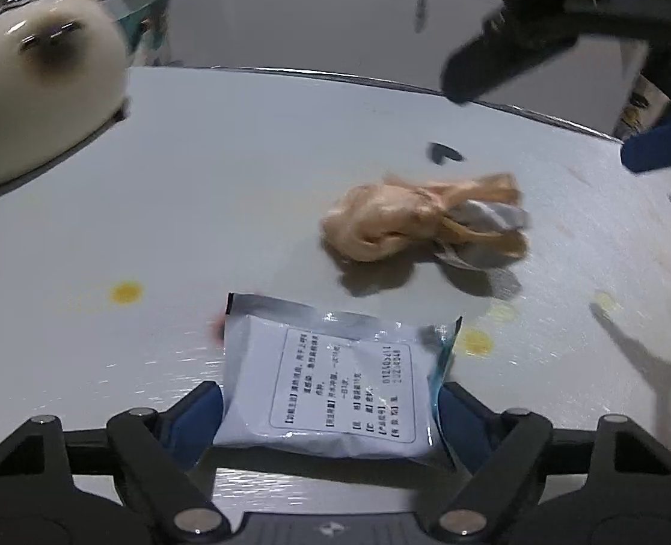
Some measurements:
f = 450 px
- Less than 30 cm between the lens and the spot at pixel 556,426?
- Yes
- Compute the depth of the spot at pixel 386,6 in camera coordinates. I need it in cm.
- 83.7 cm
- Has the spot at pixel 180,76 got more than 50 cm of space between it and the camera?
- No
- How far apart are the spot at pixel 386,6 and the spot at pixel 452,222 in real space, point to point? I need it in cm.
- 83.2 cm
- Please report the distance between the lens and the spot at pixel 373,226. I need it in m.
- 0.195 m
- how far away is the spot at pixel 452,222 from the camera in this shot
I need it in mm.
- 213 mm
